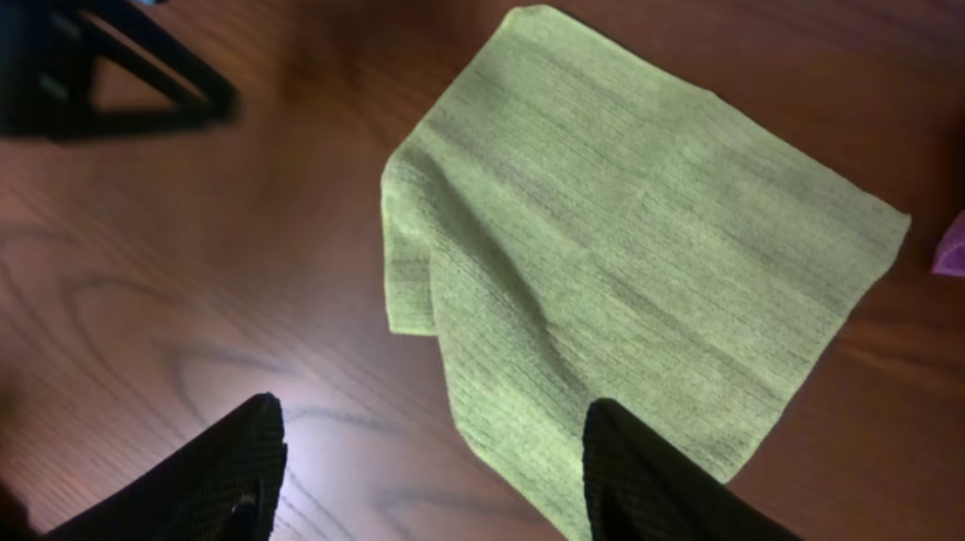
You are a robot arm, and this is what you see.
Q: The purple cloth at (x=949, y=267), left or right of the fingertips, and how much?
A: 12.4 in to the right
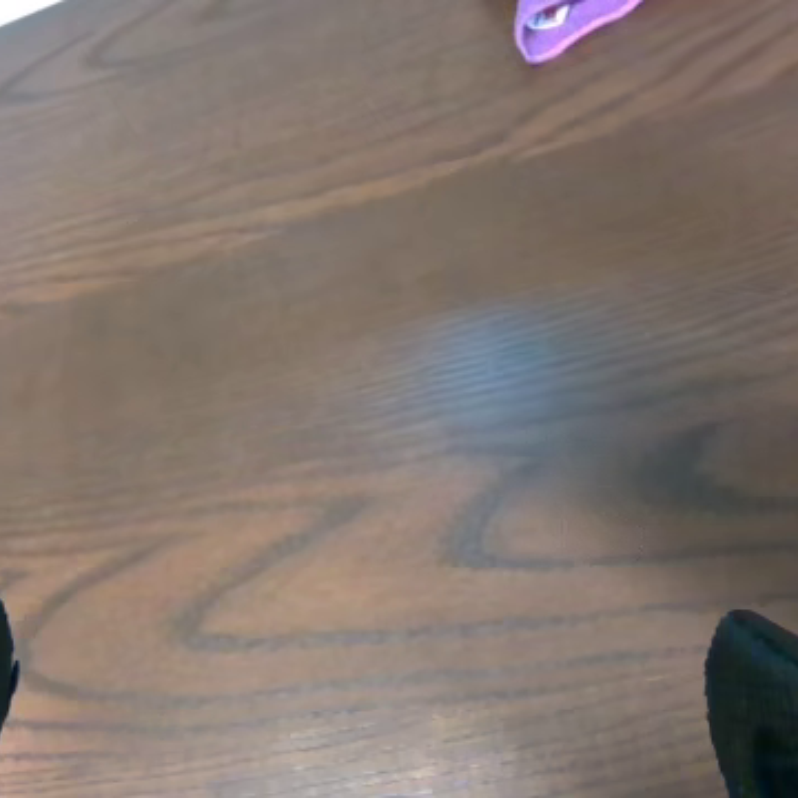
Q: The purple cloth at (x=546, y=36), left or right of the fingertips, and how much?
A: 4.4 in to the right
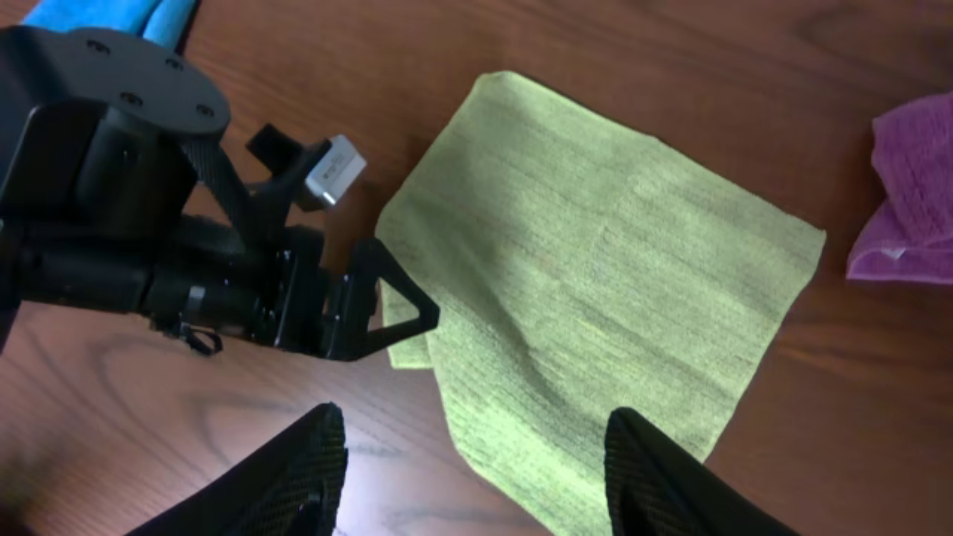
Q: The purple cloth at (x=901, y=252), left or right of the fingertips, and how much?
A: 11.8 in to the right
